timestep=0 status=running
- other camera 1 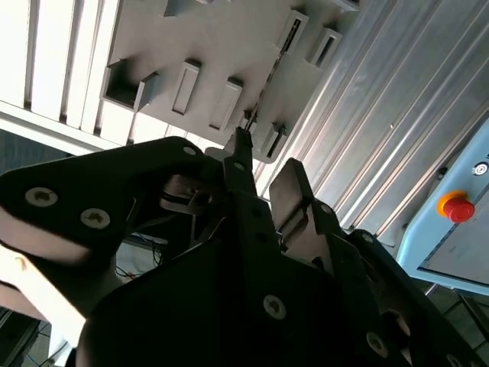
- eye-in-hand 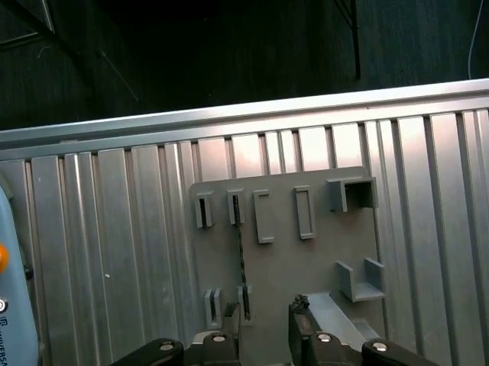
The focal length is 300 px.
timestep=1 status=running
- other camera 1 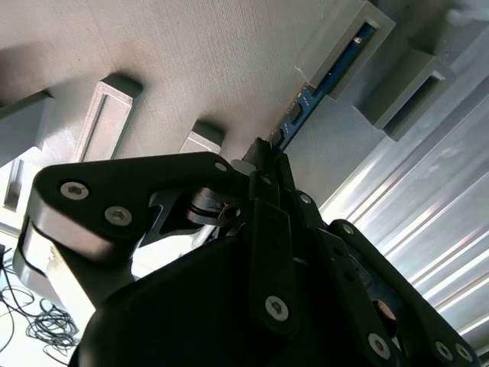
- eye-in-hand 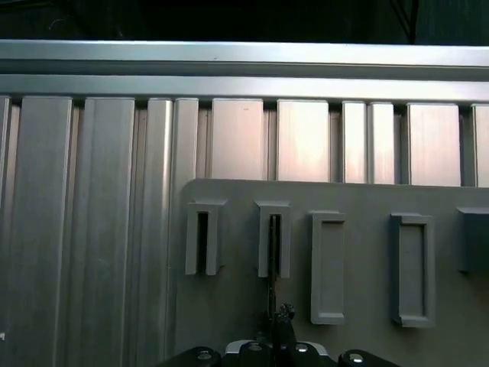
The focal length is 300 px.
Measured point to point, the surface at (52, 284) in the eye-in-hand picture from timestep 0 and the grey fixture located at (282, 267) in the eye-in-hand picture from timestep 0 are eleven inches apart.
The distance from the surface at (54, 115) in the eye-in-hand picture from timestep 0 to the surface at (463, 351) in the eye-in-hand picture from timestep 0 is fifty-five inches.
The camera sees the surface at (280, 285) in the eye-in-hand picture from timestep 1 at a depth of seven inches.
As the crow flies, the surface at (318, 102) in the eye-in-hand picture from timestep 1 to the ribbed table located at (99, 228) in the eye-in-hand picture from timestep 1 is six inches.
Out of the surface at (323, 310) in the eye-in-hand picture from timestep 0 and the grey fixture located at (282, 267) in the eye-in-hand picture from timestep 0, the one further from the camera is the grey fixture located at (282, 267) in the eye-in-hand picture from timestep 0.
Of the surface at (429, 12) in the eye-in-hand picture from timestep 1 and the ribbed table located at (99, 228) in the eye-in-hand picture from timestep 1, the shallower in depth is the ribbed table located at (99, 228) in the eye-in-hand picture from timestep 1.
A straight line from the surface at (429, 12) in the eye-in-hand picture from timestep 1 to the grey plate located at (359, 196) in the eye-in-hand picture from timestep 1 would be forty-eight inches long.
